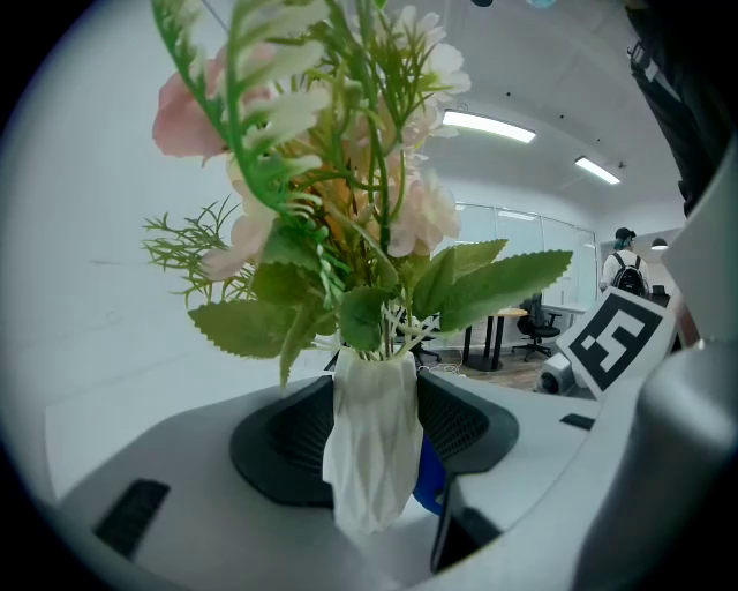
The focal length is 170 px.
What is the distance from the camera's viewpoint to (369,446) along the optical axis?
83 mm

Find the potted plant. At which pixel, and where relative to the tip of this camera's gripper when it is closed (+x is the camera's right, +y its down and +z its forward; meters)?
(371, 439), offset (-0.007, 0.032, -0.026)

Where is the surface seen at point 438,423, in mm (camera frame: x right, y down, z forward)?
(32, 63, 69)

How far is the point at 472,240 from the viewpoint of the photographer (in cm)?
240.7

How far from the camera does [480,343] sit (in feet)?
8.108

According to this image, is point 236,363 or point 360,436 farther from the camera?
point 236,363

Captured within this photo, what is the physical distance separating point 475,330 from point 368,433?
293.2 centimetres

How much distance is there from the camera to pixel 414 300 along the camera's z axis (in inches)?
3.45

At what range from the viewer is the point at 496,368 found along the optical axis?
2.002m

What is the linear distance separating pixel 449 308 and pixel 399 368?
4.1cm

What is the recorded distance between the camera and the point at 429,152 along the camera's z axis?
90.50 inches

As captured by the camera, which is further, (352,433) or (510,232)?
(510,232)

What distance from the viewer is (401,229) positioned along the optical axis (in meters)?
0.077

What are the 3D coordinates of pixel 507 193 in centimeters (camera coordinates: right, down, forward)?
(229.9, -165.0, 224.9)

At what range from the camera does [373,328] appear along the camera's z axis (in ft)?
0.268

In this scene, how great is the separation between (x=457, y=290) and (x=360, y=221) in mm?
54

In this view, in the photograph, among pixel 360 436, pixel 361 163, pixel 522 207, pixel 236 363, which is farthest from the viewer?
pixel 522 207

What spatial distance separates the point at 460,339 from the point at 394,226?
2.995 metres
